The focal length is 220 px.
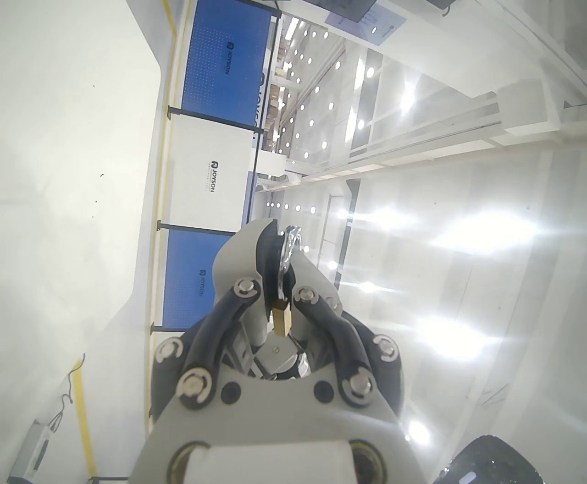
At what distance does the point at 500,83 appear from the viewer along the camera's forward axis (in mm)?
3330

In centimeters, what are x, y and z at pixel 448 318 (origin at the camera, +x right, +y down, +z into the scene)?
(404.4, 190.1, 524.1)

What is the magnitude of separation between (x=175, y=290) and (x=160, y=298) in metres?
0.24

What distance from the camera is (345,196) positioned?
8.47 metres

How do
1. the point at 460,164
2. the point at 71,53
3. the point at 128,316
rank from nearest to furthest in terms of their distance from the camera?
1. the point at 71,53
2. the point at 128,316
3. the point at 460,164

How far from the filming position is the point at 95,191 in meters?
0.34

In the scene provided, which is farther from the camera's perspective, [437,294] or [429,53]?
[437,294]

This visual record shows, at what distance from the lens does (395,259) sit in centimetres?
664.9

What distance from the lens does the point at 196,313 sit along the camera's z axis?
323.6cm

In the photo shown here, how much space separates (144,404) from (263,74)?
16.552 ft

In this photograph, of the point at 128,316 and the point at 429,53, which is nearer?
the point at 128,316

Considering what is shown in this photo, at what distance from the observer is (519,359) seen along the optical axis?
3600 millimetres

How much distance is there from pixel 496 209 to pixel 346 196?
14.782 feet

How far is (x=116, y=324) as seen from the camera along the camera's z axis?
2046 mm

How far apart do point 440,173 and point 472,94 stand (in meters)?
2.33

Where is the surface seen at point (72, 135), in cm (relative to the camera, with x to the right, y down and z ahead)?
(-27.5, -13.7, 26.2)

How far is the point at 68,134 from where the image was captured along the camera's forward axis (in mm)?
255

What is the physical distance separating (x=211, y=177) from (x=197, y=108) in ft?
2.79

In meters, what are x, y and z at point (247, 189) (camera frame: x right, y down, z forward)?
(-0.531, -0.741, 3.099)

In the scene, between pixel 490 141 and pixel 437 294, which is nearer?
pixel 490 141

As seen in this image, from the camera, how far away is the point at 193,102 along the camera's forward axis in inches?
104.83

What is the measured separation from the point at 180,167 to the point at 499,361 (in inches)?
256.72

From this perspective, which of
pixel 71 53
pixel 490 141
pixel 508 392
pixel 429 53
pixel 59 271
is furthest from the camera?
pixel 490 141
